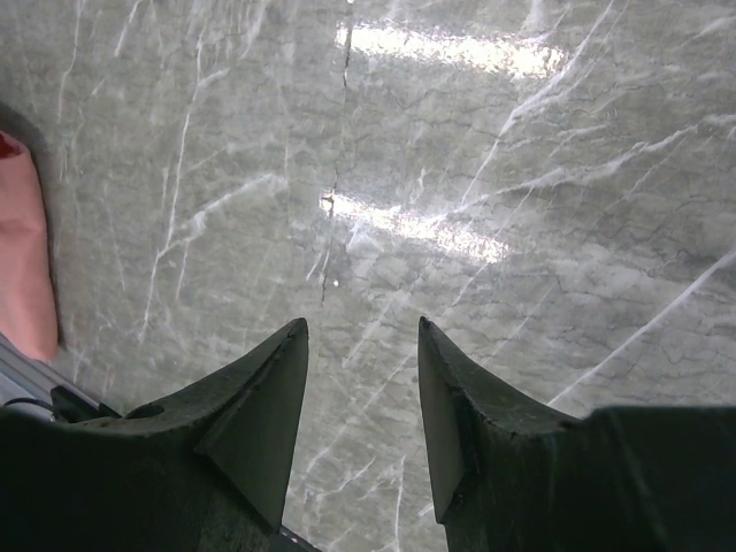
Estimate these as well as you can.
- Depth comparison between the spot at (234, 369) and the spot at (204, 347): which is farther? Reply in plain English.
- The spot at (204, 347), it's more distant.
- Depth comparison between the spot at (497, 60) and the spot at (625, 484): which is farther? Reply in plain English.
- The spot at (497, 60), it's more distant.
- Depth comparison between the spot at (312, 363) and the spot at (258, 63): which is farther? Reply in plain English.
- The spot at (312, 363), it's more distant.
